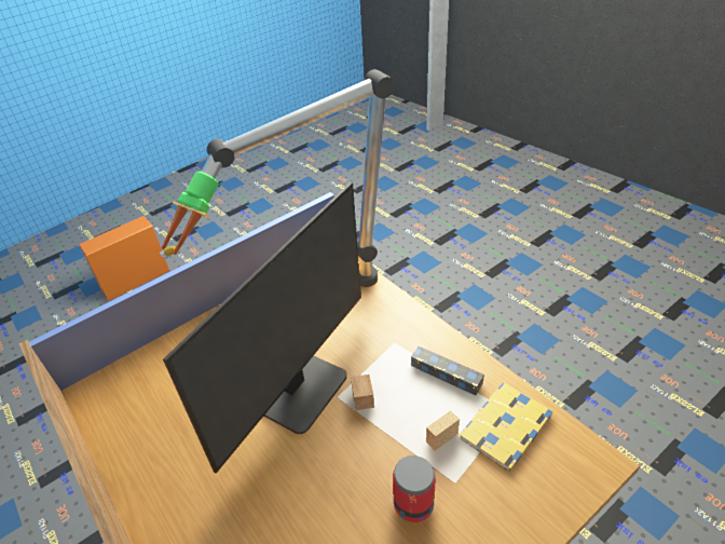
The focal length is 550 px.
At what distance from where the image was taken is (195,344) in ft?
3.239

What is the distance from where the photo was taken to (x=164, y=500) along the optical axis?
1.218 meters

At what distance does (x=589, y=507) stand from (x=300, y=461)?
62.5cm

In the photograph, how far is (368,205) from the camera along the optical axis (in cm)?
153.6

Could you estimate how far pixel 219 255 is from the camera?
5.218 ft

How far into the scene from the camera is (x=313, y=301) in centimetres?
132.8

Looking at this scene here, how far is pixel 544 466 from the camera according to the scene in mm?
1246

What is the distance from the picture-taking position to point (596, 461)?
49.26 inches

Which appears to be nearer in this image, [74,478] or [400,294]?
[400,294]

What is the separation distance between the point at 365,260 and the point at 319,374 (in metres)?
0.373

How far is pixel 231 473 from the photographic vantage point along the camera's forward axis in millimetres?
1262

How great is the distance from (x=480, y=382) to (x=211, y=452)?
2.173 ft

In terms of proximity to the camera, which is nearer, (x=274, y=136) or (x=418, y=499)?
(x=418, y=499)

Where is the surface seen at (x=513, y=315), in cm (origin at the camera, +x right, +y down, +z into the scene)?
(71.9, 20.9, 269.2)

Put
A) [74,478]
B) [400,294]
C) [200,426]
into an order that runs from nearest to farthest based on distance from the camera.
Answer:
[200,426] → [400,294] → [74,478]

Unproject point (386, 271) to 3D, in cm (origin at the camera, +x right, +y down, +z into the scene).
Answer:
(12.8, -0.3, 297.8)

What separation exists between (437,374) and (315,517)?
1.525 ft
